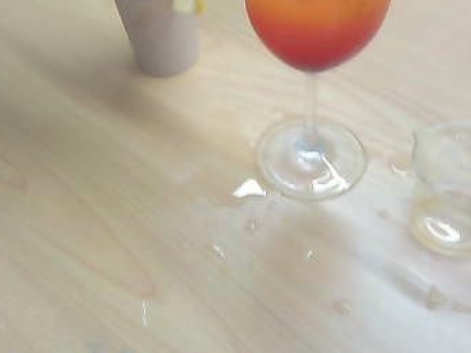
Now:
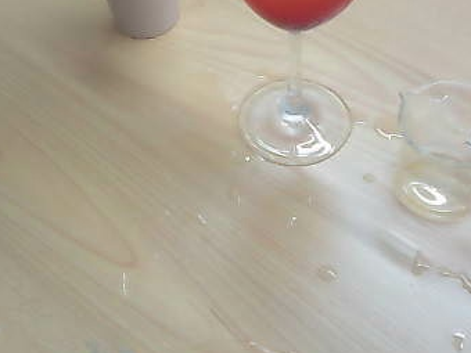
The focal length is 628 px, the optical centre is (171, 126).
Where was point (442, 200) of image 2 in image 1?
[456, 236]
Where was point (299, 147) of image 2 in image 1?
[315, 183]
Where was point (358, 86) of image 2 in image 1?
[371, 125]
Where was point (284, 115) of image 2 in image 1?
[301, 152]
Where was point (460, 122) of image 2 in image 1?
out of view
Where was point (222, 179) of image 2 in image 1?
[240, 213]
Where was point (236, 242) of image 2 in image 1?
[253, 275]
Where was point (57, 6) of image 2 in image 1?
[81, 45]
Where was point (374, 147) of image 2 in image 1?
[388, 184]
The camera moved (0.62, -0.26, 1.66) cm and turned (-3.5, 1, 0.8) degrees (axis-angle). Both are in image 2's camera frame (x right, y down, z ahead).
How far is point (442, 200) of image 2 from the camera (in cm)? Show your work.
Match in image 1: (456, 236)
Lens distortion: small
Without the rotation = (456, 236) rotated by (3.5, -1, -0.8) degrees = (442, 192)
Shift in y = 192 - 200 = -8 px, too small to triangulate
Depth by eye ≈ 37.9 cm
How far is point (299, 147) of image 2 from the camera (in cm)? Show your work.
Match in image 1: (315, 183)
Lens distortion: small
Without the rotation = (315, 183) rotated by (3.5, -1, -0.8) degrees = (304, 142)
Shift in x = 304 - 299 = 5 px, too small to triangulate
Depth by eye ≈ 41.6 cm
